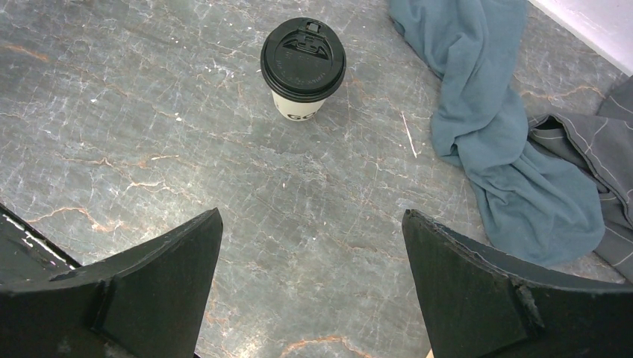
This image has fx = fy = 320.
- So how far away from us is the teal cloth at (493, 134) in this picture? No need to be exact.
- 16 in
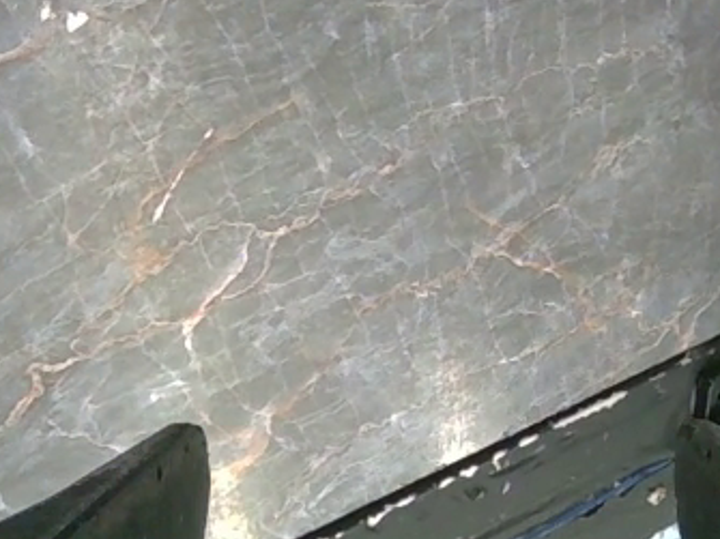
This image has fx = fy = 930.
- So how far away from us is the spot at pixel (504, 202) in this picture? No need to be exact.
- 14 in
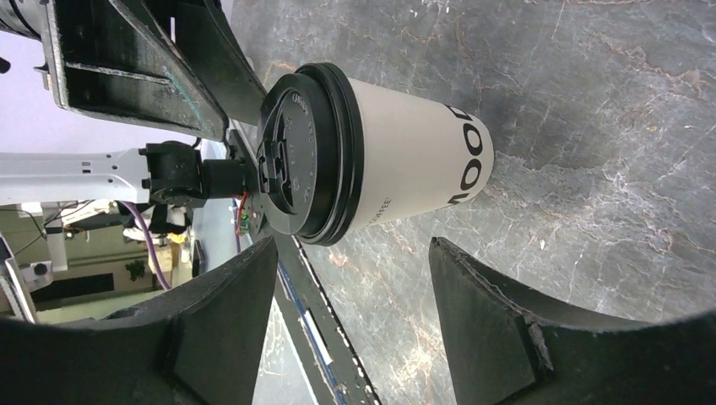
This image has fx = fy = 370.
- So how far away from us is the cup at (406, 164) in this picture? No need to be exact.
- 7 in
